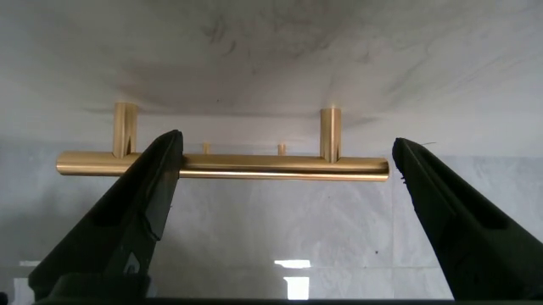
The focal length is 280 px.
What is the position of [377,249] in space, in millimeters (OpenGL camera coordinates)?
(206, -187, -530)

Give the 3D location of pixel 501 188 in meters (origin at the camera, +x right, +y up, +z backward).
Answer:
(0.452, -0.071, -0.539)

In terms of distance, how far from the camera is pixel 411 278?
1.763 feet

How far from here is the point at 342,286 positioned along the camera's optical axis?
52.8 centimetres

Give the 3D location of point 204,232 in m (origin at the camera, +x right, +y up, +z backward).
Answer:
(-0.126, -0.152, -0.522)

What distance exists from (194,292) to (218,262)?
0.240 ft

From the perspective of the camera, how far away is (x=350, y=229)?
20.81 inches

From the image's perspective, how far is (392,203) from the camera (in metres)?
0.531

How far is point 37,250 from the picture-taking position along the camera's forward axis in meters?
0.510

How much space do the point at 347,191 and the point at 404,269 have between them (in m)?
0.191

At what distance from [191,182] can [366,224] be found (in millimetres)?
343

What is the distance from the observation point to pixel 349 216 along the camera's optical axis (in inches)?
20.82

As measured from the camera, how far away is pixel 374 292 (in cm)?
53.4

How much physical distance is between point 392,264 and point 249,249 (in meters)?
0.277

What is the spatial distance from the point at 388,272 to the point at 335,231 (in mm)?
132

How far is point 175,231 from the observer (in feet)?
1.709

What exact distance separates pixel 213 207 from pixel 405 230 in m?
0.370

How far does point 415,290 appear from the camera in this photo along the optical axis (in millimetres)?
539
